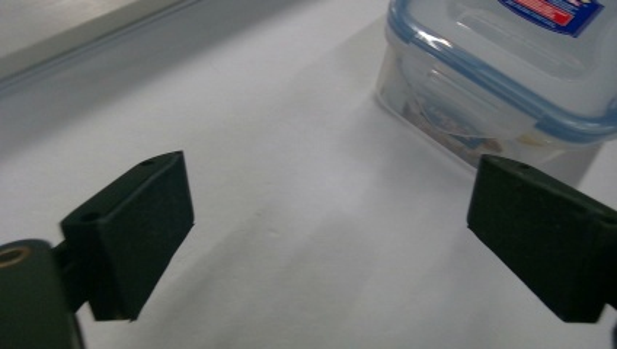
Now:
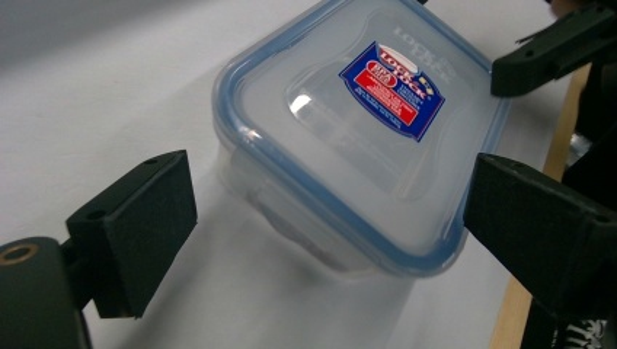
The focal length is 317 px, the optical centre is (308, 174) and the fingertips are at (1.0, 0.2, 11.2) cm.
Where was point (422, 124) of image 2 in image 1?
[579, 24]
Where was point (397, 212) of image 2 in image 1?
[559, 87]
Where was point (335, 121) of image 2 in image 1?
[491, 22]
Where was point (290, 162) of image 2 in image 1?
[454, 48]
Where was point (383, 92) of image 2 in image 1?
[534, 2]
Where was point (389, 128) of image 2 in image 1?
[543, 28]
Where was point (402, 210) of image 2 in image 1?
[566, 86]
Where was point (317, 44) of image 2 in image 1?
out of view
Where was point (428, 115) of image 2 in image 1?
[585, 18]
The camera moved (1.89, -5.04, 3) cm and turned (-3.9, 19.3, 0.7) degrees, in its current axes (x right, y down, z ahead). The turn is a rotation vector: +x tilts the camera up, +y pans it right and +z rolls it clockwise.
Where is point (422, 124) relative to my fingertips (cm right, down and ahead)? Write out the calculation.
Match in image 1: (579, 24)
Lens distortion: small
Corrected for the turn = (579, 24) rotated by (3.9, -19.3, -0.7) degrees = (435, 26)
Shift in y = 26 - 124 = -98 px
Pixels from centre = 26 - 174 = -148 px
Depth = (focal length * move down - pixels from centre * move ahead) / shift = (317 * (-5.04) - (-148) * 3) / (-98) = (-1597.68 - (-444)) / (-98) = -1153.68 / (-98) = 11.8 cm
Right of the camera = (x - centre x) * depth / focal length = (422 - 308) * 11.8 / 317 = 4.2 cm
Down from the camera = (y - centre y) * depth / focal length = (124 - 174) * 11.8 / 317 = -1.9 cm
Offset = (right, down, depth) - fingertips = (4.2, -1.9, 11.8) - (1.0, 0.2, 11.2) = (3.2, -2.1, 0.6) cm
Between the fingers? maybe
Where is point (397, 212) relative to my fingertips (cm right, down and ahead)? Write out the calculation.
Match in image 1: (559, 87)
Lens distortion: small
Corrected for the turn = (559, 87) rotated by (3.9, -19.3, -0.7) degrees = (420, 78)
Shift in y = 78 - 212 = -134 px
Pixels from centre = 78 - 174 = -96 px
Depth = (focal length * move down - pixels from centre * move ahead) / shift = (317 * (-5.04) - (-96) * 3) / (-134) = (-1597.68 - (-288)) / (-134) = -1309.68 / (-134) = 9.8 cm
Right of the camera = (x - centre x) * depth / focal length = (397 - 308) * 9.8 / 317 = 2.8 cm
Down from the camera = (y - centre y) * depth / focal length = (212 - 174) * 9.8 / 317 = 1.2 cm
Offset = (right, down, depth) - fingertips = (2.8, 1.2, 9.8) - (1.0, 0.2, 11.2) = (1.8, 1.0, -1.4) cm
Between the fingers? yes
